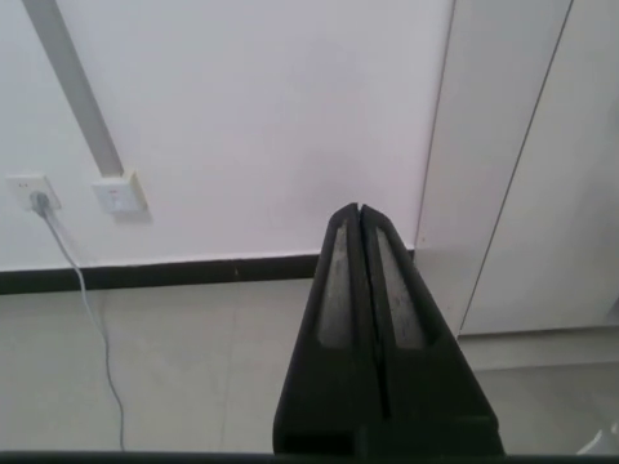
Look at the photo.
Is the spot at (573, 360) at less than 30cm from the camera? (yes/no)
No
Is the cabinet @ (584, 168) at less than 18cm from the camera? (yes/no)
No
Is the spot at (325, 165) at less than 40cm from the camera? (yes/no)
No
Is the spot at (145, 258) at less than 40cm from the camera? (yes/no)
No
